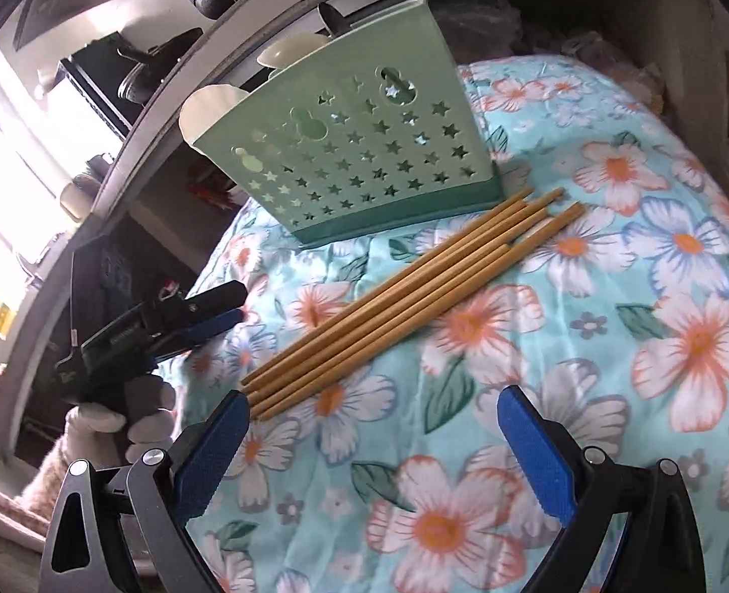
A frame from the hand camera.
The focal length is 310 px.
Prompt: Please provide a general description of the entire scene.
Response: A pale green container with cut-out holes stands on a light blue floral cloth, with a bundle of slender wooden sticks lying in front of it. Two dark gripper fingers with blue pads enter from the bottom edge, and a gloved hand holding another dark gripper device is visible on the left. The background is cluttered and brightly lit on the left side.

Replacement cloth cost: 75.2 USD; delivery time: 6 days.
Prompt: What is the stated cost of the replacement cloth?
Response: The stated cost of the replacement cloth is 75.2 USD.

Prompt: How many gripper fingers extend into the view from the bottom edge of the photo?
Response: Two gripper fingers extend into the view from the bottom edge.

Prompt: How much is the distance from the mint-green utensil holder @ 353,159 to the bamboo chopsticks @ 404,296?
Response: 9.4 cm

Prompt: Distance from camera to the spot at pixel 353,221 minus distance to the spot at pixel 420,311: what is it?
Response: 7.4 cm

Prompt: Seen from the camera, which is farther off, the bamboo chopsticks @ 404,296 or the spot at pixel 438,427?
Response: the bamboo chopsticks @ 404,296

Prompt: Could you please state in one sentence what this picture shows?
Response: The picture shows several wooden sticks lying on a flower-patterned cloth beside a green perforated container, as seen from a gripper-mounted camera.

